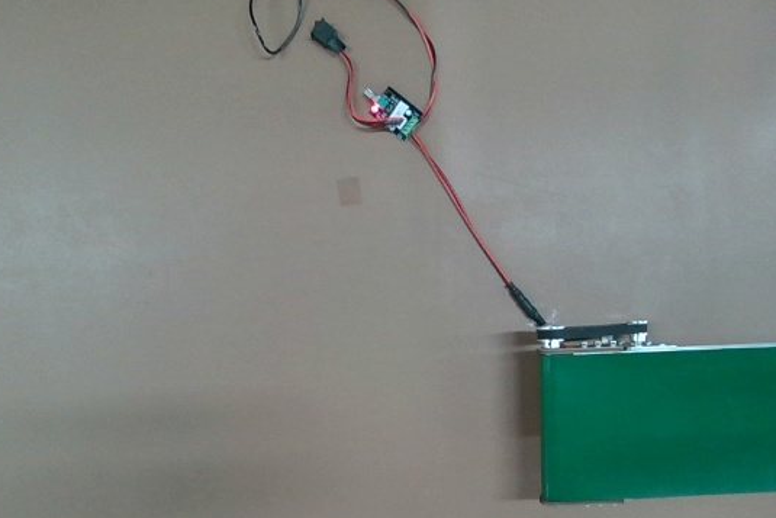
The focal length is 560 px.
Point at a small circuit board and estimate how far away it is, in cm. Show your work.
Location: (389, 106)
Opposite edges: (367, 89), (415, 129)
Size in pixels = √((415 − 367)² + (129 − 89)²) = 62 px
Real size ≈ 6.7 cm
Distance = focal length × real size / size in pixels = 560 × 6.7 / 62 = 60.5 cm
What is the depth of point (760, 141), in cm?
60.3
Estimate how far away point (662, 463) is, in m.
0.557
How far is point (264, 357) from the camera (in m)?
0.623
